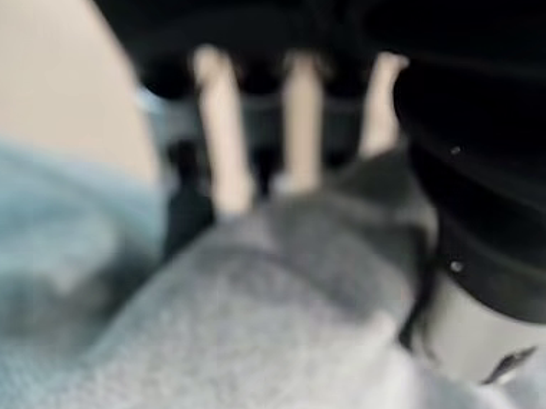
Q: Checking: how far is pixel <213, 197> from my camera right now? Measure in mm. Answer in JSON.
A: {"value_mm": 128}
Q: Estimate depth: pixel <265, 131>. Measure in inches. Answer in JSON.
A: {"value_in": 5}
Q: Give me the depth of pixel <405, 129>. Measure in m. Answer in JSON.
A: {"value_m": 0.07}
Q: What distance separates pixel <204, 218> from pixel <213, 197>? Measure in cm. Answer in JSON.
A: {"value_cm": 1}
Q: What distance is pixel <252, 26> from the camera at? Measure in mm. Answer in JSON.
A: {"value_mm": 86}
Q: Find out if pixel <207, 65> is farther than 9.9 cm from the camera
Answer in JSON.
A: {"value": true}
